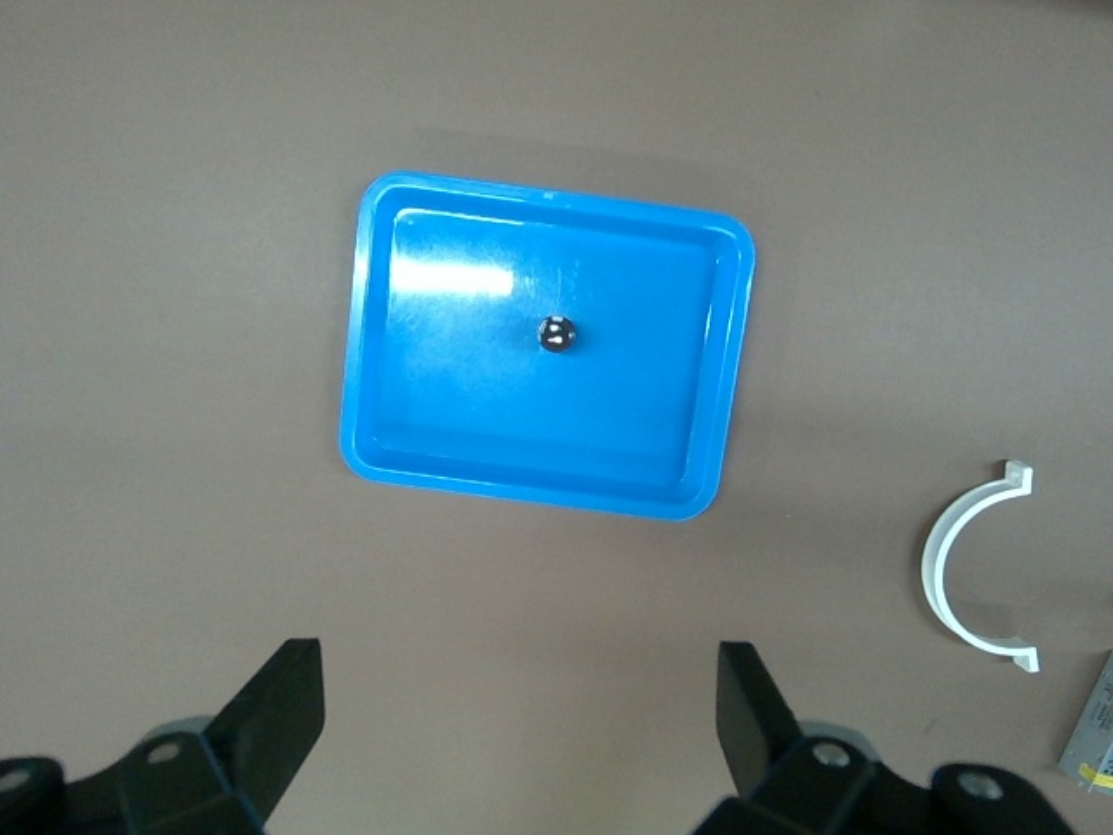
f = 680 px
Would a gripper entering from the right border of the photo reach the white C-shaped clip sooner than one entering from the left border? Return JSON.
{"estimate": "yes"}
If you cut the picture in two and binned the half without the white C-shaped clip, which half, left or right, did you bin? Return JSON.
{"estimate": "left"}
